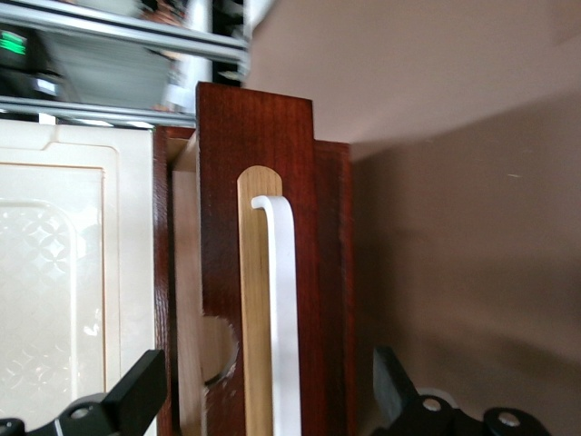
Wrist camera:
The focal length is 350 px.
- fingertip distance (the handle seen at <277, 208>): 69 millimeters
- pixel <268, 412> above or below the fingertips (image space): below
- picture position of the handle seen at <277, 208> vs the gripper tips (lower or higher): higher
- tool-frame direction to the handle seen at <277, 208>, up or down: up
